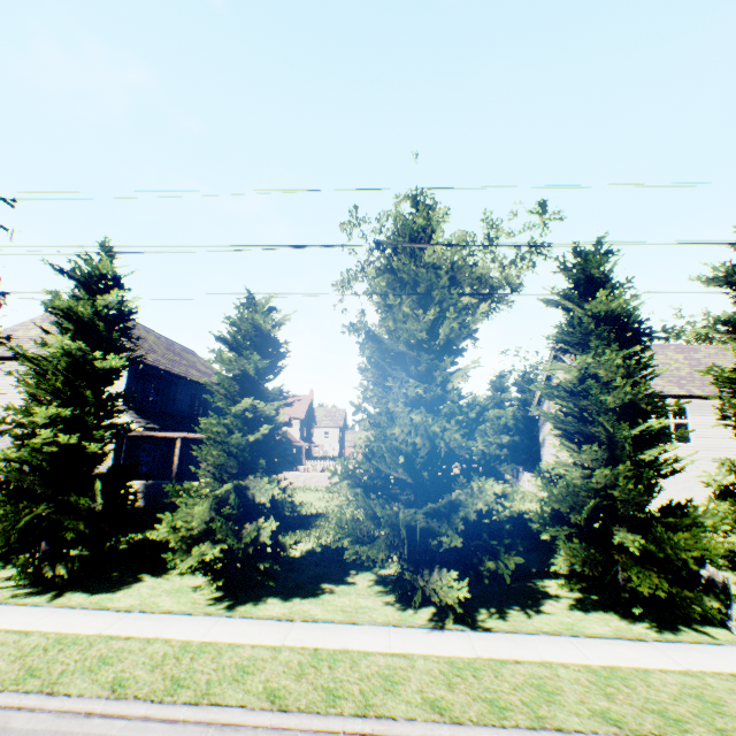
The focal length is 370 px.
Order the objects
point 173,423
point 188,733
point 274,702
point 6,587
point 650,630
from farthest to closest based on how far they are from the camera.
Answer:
point 173,423 > point 6,587 > point 650,630 > point 274,702 > point 188,733

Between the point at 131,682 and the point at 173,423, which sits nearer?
the point at 131,682

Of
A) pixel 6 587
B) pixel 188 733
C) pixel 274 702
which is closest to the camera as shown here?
pixel 188 733

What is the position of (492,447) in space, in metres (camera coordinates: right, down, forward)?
(15.88, 10.17, 46.84)

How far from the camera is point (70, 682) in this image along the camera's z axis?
6262 mm

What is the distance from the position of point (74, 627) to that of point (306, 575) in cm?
604

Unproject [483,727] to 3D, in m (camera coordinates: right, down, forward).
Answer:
(1.72, 5.36, 5.49)

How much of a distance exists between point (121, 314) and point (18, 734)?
1102cm

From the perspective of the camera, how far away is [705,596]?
351 inches

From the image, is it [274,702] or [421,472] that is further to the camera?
[421,472]

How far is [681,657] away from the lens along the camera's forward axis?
24.9ft

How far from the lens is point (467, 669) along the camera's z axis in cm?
693

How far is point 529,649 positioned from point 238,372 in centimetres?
1024

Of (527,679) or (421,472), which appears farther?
(421,472)

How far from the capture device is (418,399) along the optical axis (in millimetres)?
10156

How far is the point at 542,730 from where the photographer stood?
17.9 feet

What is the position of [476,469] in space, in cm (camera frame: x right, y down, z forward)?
(333, 312, 1129)

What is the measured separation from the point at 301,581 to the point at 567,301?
1219 cm

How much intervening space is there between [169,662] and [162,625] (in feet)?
5.80

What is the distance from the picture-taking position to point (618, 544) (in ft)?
33.3

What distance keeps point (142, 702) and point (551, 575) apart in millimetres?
11886

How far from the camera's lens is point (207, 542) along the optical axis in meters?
9.70

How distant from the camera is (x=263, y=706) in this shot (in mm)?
5805
